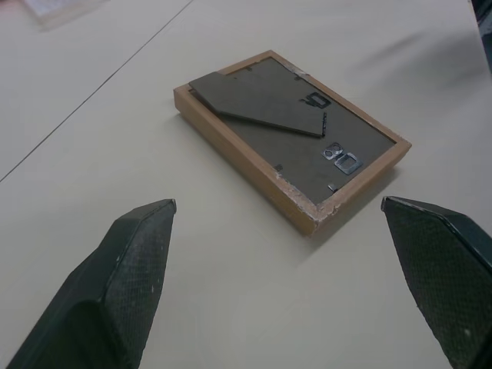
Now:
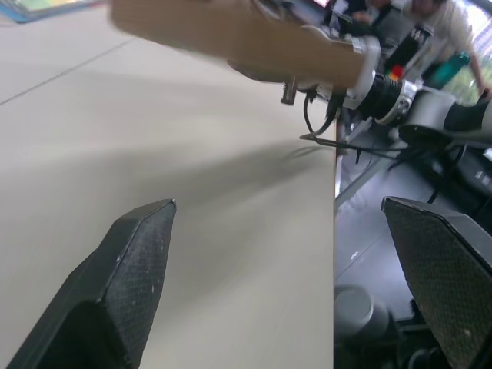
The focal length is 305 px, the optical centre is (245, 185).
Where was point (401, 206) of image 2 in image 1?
on the gripper
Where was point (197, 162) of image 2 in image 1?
hidden
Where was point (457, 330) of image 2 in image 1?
on the gripper
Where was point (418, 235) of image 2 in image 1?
on the gripper
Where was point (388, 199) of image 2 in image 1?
on the gripper
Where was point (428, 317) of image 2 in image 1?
on the gripper
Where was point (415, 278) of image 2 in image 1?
on the gripper
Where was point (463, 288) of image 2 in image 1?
on the gripper
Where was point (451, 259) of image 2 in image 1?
on the gripper
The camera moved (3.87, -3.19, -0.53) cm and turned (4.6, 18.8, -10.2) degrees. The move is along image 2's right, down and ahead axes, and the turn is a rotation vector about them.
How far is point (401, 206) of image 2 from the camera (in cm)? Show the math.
In image 1: it moves with the camera, so can't triangulate
Depth ≈ 9.1 cm
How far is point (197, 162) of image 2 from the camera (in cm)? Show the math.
In image 1: hidden, so can't triangulate
Depth ≈ 35.9 cm
